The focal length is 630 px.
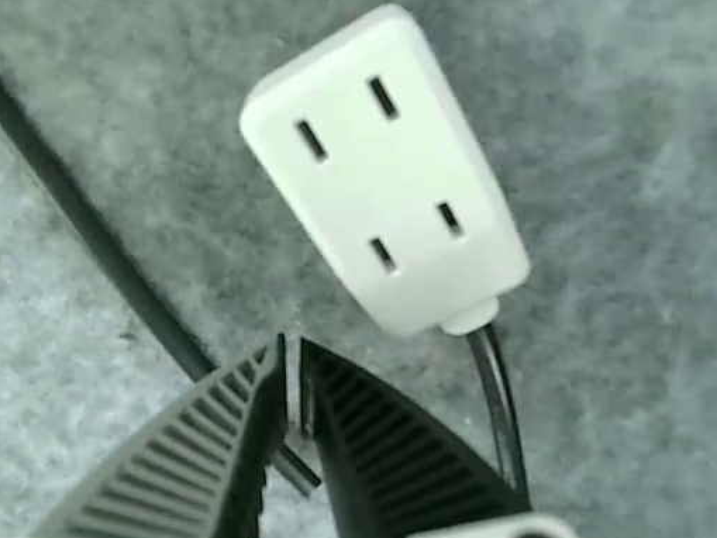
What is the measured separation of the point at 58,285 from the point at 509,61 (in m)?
0.096

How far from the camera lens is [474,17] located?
0.108 metres

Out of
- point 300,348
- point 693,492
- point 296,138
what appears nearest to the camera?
point 296,138

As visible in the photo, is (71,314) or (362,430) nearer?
(362,430)

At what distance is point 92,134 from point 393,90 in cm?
6.0

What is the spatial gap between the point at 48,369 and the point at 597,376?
114mm

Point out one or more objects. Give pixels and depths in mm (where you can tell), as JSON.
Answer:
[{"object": "socket block", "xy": [385, 192], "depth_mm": 97}, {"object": "black cable", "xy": [48, 186]}]

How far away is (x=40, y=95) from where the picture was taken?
11.4 cm

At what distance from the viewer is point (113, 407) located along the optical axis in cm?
13.6

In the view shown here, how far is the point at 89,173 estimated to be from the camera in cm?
11.9

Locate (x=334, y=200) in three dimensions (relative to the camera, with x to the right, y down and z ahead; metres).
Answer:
(-0.004, -0.011, 0.098)

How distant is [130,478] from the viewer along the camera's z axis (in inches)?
3.42

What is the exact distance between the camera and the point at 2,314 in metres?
0.130

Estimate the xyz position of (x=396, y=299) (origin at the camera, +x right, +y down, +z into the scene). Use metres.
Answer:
(0.006, 0.005, 0.106)

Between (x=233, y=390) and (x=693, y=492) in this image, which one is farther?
(x=693, y=492)

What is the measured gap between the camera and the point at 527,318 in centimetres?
12.7

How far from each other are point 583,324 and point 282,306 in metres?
0.060

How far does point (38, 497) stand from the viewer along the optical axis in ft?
0.477
